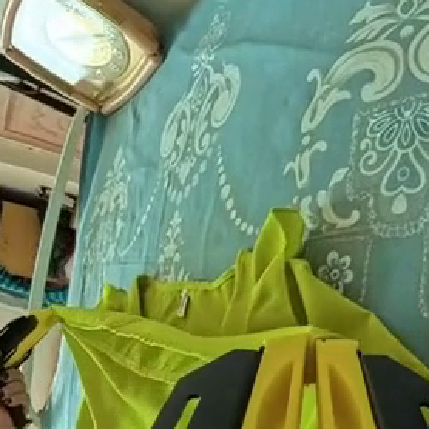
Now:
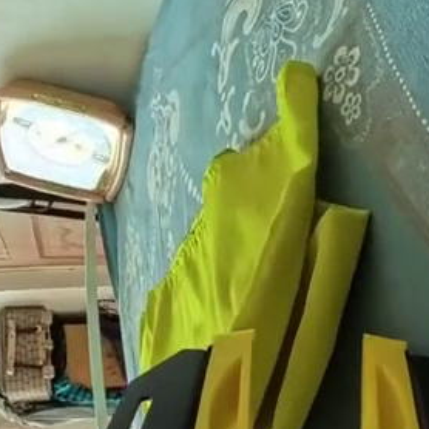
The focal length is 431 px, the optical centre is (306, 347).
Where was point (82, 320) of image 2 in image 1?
[30, 206]
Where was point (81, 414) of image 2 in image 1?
out of view
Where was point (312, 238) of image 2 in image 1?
hidden
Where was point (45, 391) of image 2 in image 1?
out of view
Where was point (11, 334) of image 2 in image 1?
out of view
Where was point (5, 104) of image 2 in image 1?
out of view
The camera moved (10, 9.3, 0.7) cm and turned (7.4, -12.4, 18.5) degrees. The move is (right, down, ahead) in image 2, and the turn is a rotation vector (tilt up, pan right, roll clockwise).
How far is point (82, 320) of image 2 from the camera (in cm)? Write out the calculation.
In image 1: (30, 206)
Lens distortion: too large to triangulate
Depth ≈ 222.6 cm
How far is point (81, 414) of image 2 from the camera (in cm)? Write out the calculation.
In image 1: out of view, so can't triangulate
Depth ≈ 216.4 cm
